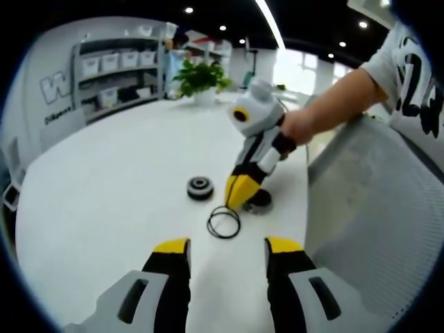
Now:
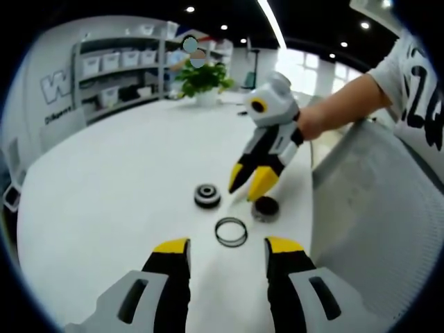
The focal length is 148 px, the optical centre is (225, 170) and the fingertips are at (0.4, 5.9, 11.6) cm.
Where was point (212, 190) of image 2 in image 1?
[205, 182]
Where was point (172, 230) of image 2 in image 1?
[168, 227]
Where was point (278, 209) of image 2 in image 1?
[271, 201]
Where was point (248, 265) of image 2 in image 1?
[242, 257]
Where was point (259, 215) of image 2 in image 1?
[252, 207]
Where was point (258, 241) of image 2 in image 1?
[252, 233]
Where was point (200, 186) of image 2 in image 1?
[192, 179]
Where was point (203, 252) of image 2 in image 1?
[201, 248]
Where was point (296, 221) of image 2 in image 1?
[290, 213]
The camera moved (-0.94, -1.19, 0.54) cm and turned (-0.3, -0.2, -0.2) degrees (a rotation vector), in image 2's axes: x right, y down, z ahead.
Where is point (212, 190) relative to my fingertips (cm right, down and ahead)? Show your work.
In image 1: (205, 182)
Lens distortion: small
With the camera's turn undone = (205, 182) rotated by (0.3, 0.2, 0.2) degrees = (205, 181)
Disparity in y = 181 - 190 = -9 px, too small to triangulate
Depth by eye ≈ 22.9 cm
Right of the camera = (x - centre x) · depth / focal length = (212 - 225) · 22.9 / 148 = -2.0 cm
Down from the camera = (y - centre y) · depth / focal length = (190 - 170) · 22.9 / 148 = 3.1 cm
From the fingertips = (right, down, depth) - fingertips = (-2.0, 3.1, 22.9) - (0.4, 5.9, 11.6) = (-2.4, -2.8, 11.3) cm
Would the fingertips close on that exact spot? no
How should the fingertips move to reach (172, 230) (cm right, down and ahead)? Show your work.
In image 1: (168, 227)
Lens distortion: too large to triangulate
Depth by eye ≈ 18.4 cm
Right of the camera ≈ -7.3 cm
Down from the camera ≈ 8.3 cm
From the fingertips = (right, down, depth) - fingertips = (-7.3, 8.3, 18.4) - (0.4, 5.9, 11.6) = (-7.7, 2.4, 6.8) cm
Would the fingertips close on that exact spot? no
